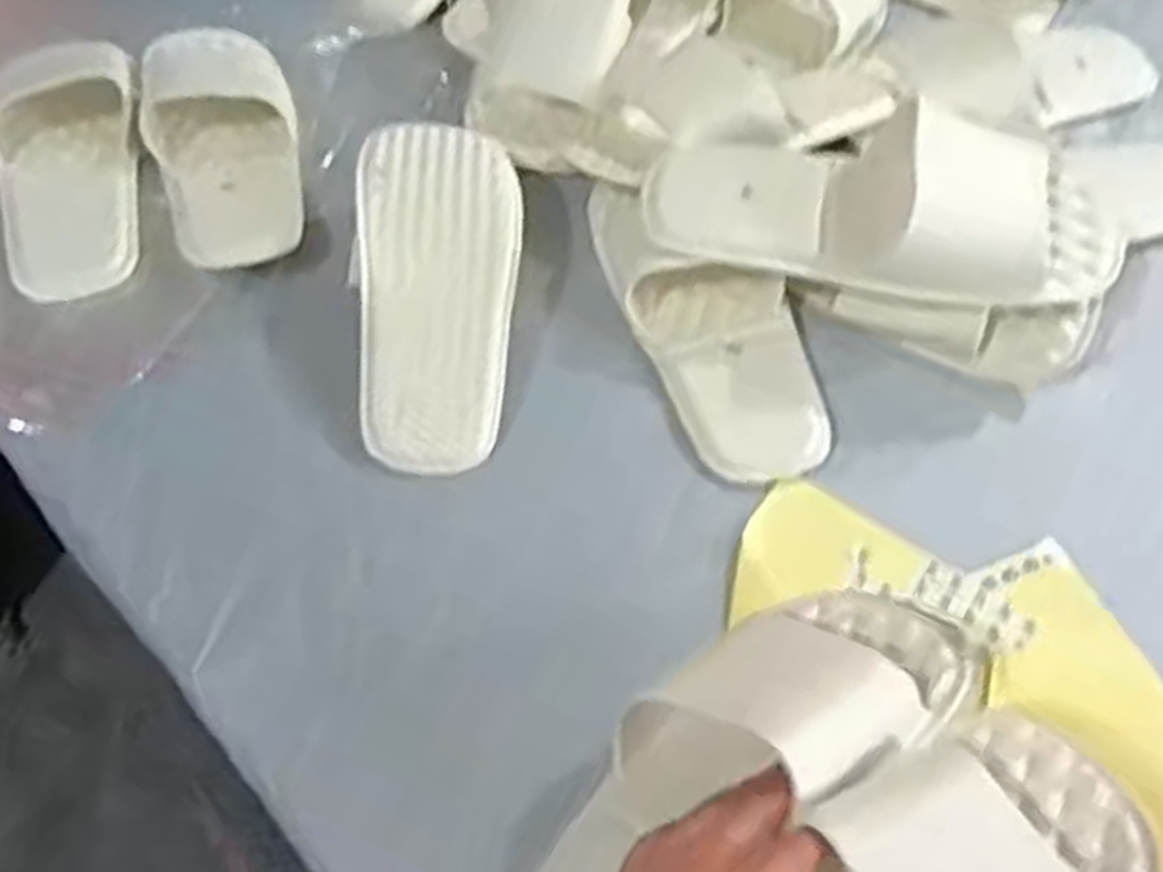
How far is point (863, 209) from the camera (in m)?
0.655
